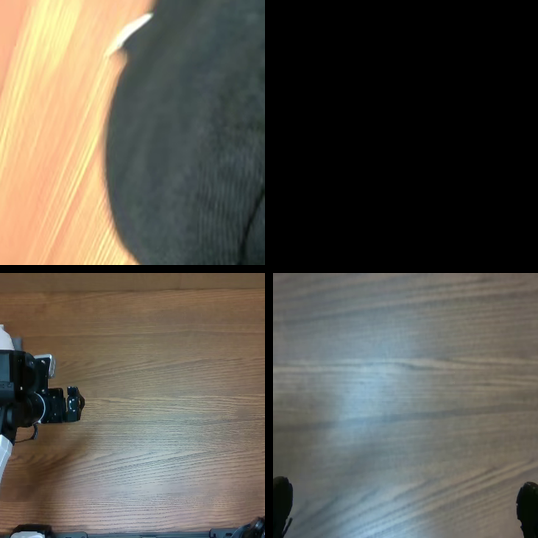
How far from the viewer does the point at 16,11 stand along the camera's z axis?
477 millimetres

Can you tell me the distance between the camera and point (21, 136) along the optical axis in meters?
0.490

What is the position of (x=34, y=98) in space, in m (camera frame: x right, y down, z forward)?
(-0.105, -0.037, 0.472)

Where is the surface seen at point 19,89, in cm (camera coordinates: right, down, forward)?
(-12.5, -4.8, 48.8)

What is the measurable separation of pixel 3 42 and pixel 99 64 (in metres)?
0.142

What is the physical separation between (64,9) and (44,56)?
0.056 meters

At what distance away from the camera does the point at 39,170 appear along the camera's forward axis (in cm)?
47.1

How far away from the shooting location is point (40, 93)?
0.465 meters

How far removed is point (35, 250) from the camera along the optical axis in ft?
1.580

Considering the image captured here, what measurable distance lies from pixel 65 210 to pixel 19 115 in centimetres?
12.6

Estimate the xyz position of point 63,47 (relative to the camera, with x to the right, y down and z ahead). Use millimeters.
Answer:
(-69, -87, 438)

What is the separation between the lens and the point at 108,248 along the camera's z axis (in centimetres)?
40.7

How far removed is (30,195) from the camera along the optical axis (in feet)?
1.584

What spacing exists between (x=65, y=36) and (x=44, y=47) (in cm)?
3.5

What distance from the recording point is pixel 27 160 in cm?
48.5

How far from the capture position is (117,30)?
39.0 centimetres
